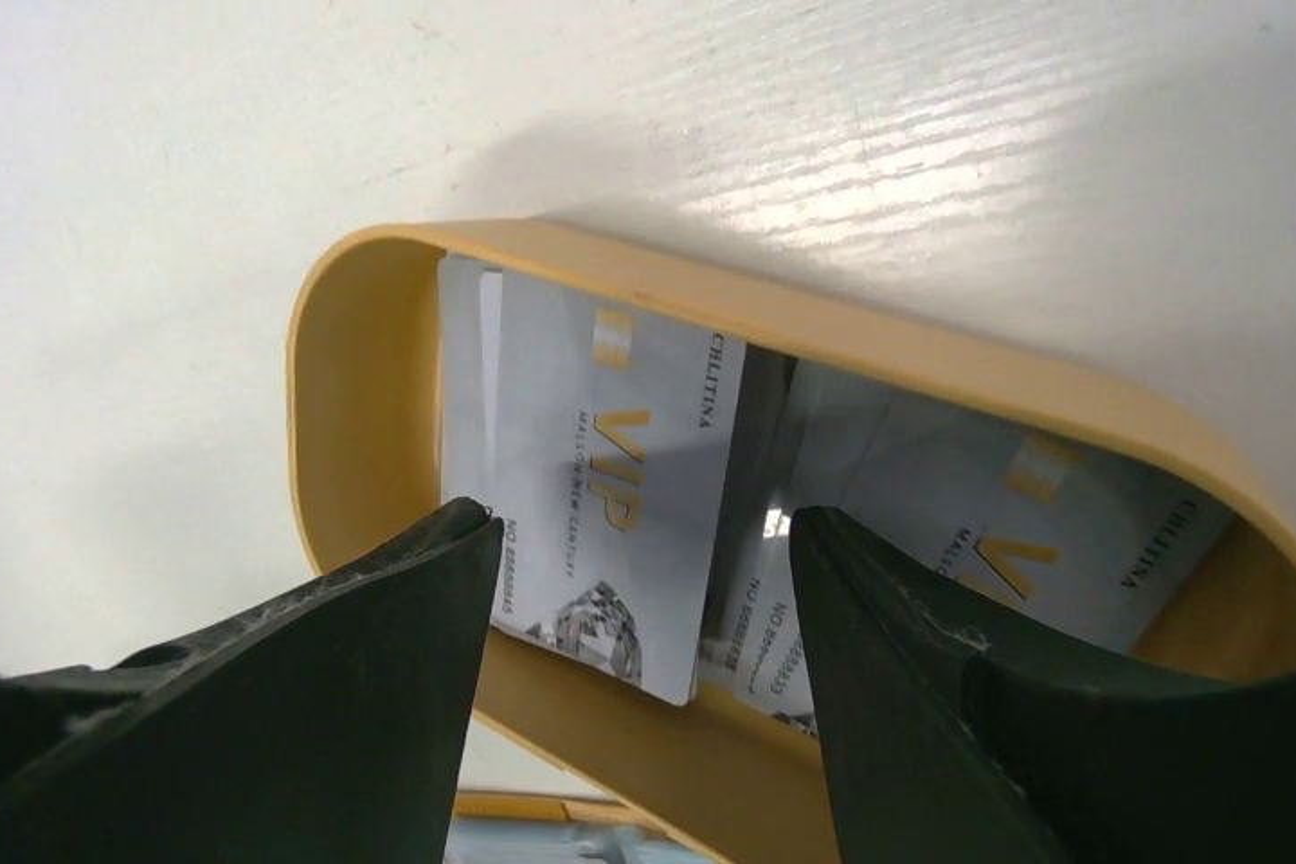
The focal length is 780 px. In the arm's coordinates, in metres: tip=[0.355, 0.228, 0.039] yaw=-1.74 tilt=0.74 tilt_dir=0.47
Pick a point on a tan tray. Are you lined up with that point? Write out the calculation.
Tan tray: at (701, 764)
Going straight down, the gripper lands at: (656, 513)
Error right in the picture ≈ 0.012 m
Error up in the picture ≈ -0.055 m
Picture right, in the arm's axes = (cos(yaw), sin(yaw)) = (cos(-1.74), sin(-1.74)) = (-0.168, -0.986)
Picture up, in the arm's axes = (-sin(yaw), cos(yaw)) = (0.986, -0.168)
Move = error right × picture right + error up × picture up = 0.012 × (-0.168, -0.986) + (-0.055) × (0.986, -0.168) = (-0.056, -0.003) m
Goal = tip + move = (0.355, 0.228) + (-0.056, -0.003) = (0.299, 0.225) m
Distance to move = √((-0.056)² + (-0.003)²) = 0.056 m
Lined up (within 0.02 m)? 0.056 ≥ 0.02, so no
